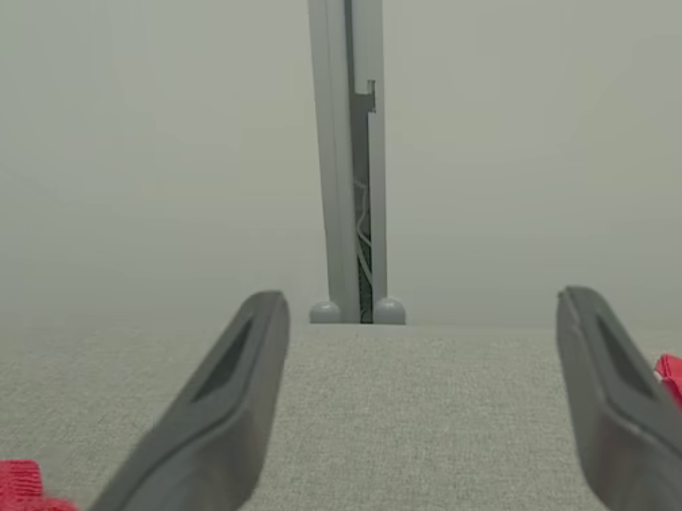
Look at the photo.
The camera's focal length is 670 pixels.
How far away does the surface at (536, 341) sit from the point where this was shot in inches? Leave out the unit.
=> 18.4
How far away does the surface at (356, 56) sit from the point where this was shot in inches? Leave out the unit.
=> 27.9
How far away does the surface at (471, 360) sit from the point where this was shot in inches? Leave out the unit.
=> 16.9
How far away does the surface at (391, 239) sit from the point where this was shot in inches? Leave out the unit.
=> 30.7
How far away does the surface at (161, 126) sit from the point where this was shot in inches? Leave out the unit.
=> 30.1
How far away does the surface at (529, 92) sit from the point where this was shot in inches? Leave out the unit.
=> 26.9
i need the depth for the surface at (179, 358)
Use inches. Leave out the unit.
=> 17.8
